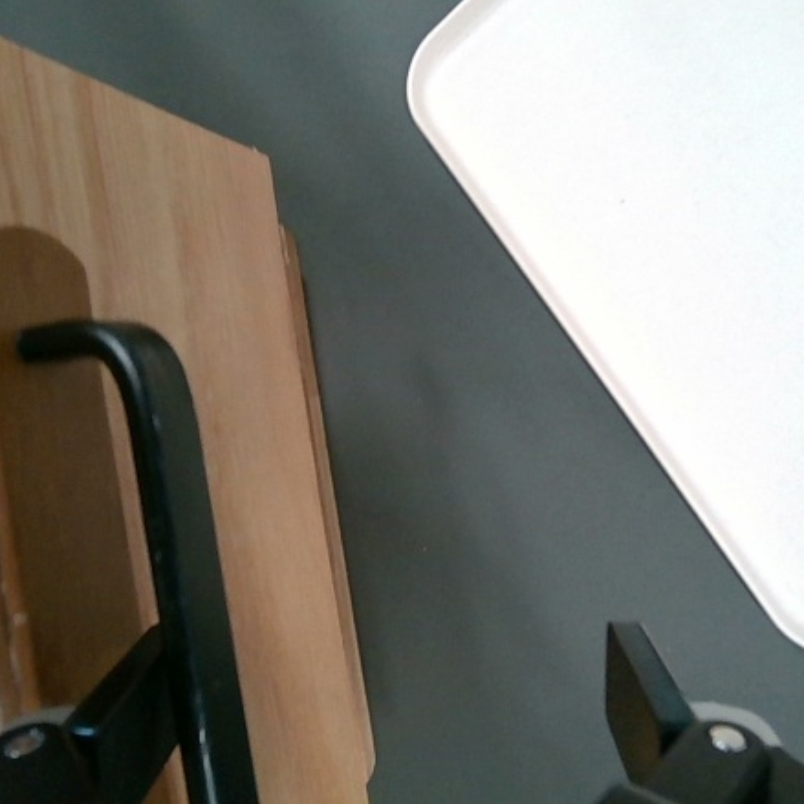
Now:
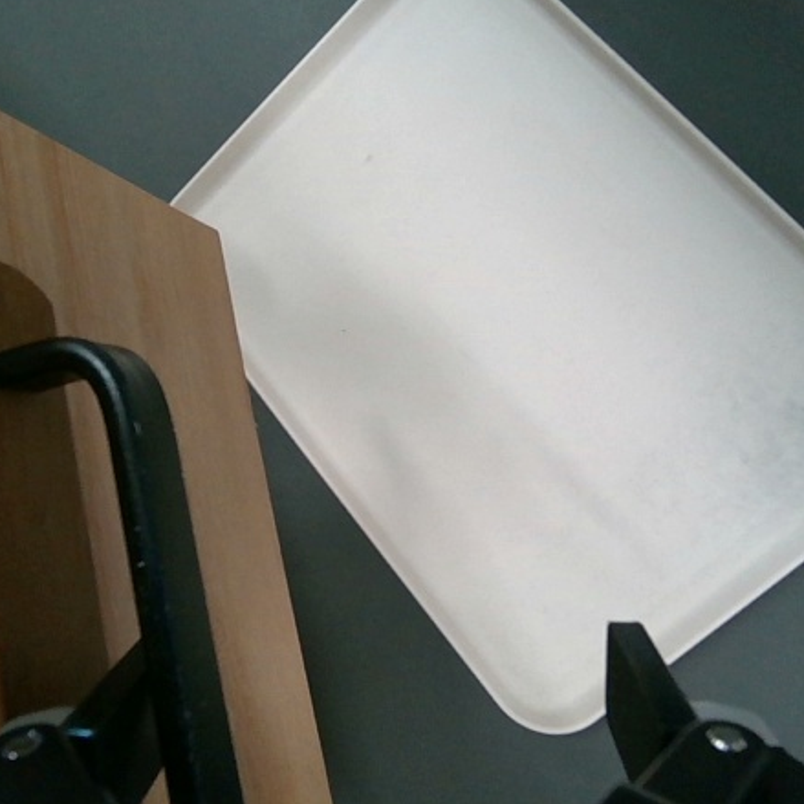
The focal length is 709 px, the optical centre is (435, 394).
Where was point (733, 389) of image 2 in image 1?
out of view
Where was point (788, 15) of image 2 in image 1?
out of view
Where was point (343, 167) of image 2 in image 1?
[636, 5]
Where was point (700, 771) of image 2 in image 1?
on the gripper
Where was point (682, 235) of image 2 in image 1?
out of view
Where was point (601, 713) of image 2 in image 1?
out of view
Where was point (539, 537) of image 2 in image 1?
out of view
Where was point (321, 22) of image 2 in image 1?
out of view
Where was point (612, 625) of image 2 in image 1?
on the gripper
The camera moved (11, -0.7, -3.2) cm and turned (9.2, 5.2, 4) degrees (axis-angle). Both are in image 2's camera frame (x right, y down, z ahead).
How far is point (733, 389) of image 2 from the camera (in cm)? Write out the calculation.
In image 1: out of view, so can't triangulate
Depth ~ 35.2 cm
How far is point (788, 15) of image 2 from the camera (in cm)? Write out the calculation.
In image 1: out of view, so can't triangulate
Depth ~ 35.2 cm
